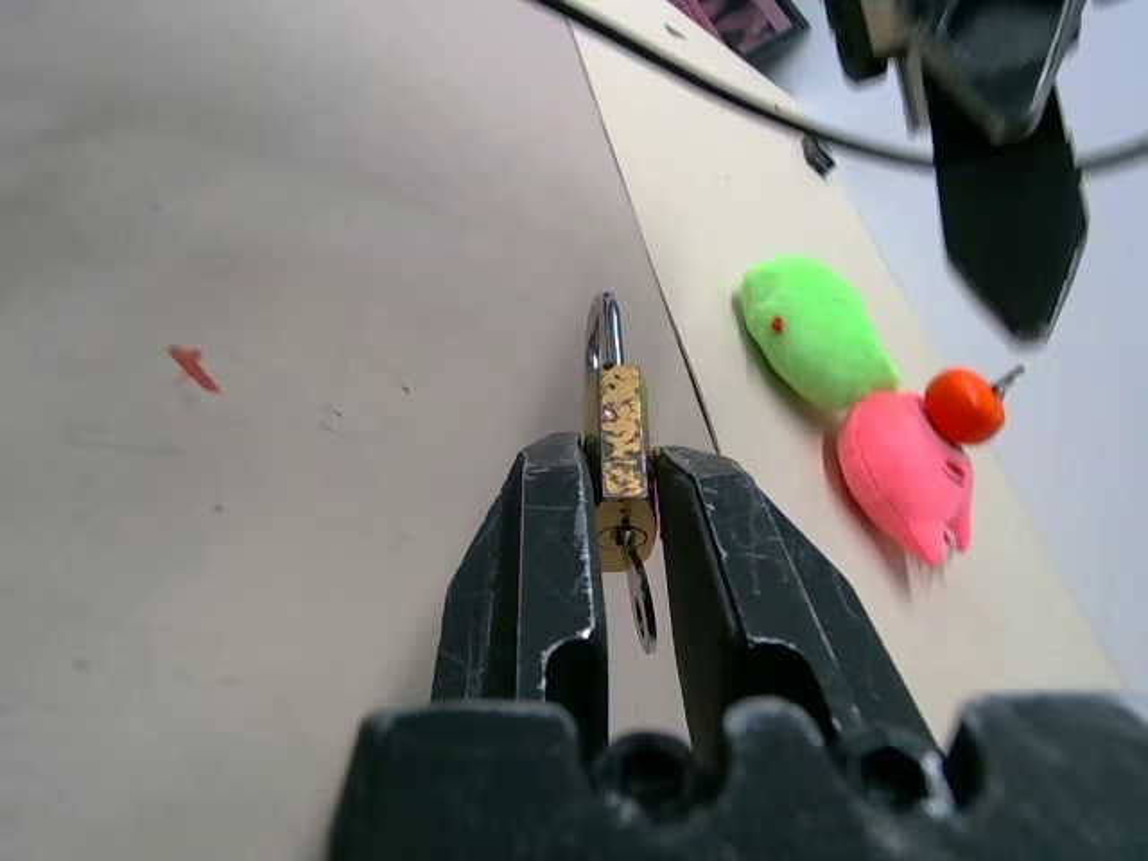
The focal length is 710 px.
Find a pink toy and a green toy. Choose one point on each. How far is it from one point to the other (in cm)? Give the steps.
Pink toy: at (908, 467), depth ≈ 34.6 cm
Green toy: at (815, 330), depth ≈ 36.5 cm
Offset across the image ≈ 8.0 cm
Depth offset = 36.5 - 34.6 = 1.9 cm
Straight-line distance = √(offset across the image² + depth offset²) = √(8.0² + 1.9²) = 8.2 cm
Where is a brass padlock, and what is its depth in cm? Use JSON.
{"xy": [617, 442], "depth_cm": 9.7}
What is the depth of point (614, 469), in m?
0.093
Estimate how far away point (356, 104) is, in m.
0.271
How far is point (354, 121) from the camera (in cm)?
26.5
